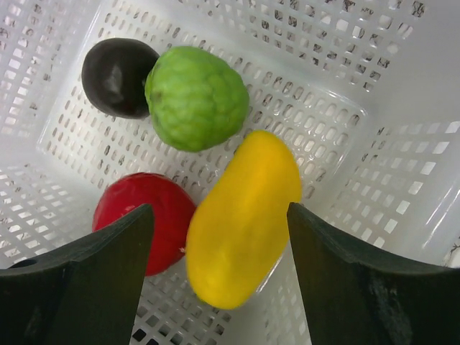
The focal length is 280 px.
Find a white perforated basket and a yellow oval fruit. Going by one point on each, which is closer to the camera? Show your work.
White perforated basket: pixel (353, 80), depth ≈ 19.5 cm
Yellow oval fruit: pixel (238, 233), depth ≈ 16.1 cm
Compare the depths: 16.1 < 19.5
Closer: yellow oval fruit
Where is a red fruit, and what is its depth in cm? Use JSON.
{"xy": [139, 188], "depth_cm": 18.8}
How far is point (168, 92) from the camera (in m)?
0.17
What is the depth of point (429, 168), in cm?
12.6
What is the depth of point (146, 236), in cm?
13.6
